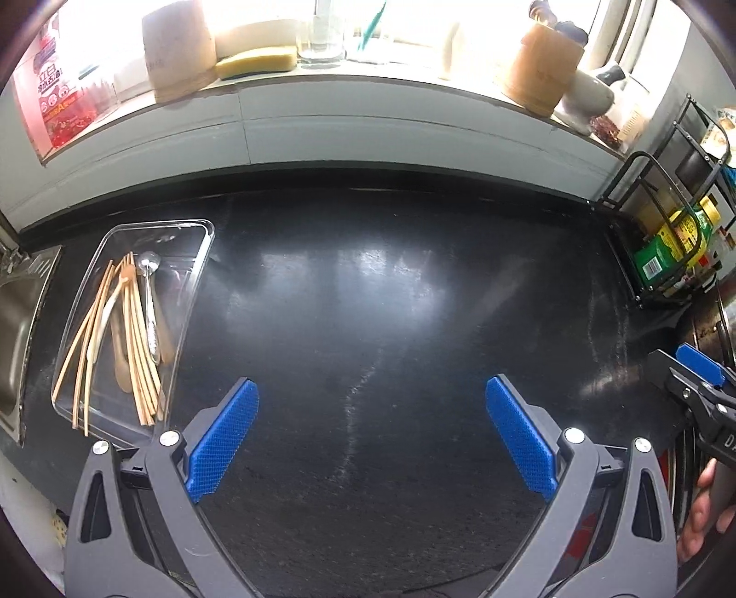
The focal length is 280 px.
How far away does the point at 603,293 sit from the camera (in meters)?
0.36

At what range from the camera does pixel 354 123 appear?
0.32 m

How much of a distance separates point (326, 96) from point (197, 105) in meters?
0.17

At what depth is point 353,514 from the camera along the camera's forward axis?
0.20 m

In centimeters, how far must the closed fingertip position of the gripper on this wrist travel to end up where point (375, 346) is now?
15.7

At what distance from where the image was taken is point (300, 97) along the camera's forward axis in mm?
275

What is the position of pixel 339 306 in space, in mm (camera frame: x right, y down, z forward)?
(-32, 8, 303)

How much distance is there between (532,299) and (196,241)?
443mm

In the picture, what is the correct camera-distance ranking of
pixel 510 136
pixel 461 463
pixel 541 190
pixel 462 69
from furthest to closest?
1. pixel 541 190
2. pixel 510 136
3. pixel 462 69
4. pixel 461 463

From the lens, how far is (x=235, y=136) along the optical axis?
30.6cm

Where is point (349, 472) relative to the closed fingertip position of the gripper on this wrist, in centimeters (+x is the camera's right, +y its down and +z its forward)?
(-1.7, 12.4, 9.3)

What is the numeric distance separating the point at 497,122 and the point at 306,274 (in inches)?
13.16

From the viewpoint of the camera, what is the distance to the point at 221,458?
0.07 metres

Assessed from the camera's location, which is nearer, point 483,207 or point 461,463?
point 461,463

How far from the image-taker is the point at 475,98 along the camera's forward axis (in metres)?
0.28

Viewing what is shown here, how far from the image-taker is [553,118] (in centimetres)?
29.9

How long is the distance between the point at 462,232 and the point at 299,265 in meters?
0.23

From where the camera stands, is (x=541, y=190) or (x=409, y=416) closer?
(x=409, y=416)

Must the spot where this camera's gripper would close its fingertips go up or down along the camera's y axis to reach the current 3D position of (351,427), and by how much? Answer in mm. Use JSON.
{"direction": "down", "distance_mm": 85}

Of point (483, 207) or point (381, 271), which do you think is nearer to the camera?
point (381, 271)

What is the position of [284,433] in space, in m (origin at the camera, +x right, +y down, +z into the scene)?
(-0.078, 0.125, 0.234)

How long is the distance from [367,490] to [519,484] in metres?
0.17

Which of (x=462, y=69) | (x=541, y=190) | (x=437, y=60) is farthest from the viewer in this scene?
(x=541, y=190)

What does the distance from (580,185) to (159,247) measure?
2.333ft

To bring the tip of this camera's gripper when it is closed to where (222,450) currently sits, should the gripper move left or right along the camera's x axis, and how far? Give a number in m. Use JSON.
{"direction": "left", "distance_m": 0.048}

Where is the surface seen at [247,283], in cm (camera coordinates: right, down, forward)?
(-14.0, -1.8, 30.5)

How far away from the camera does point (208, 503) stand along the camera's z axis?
186 mm
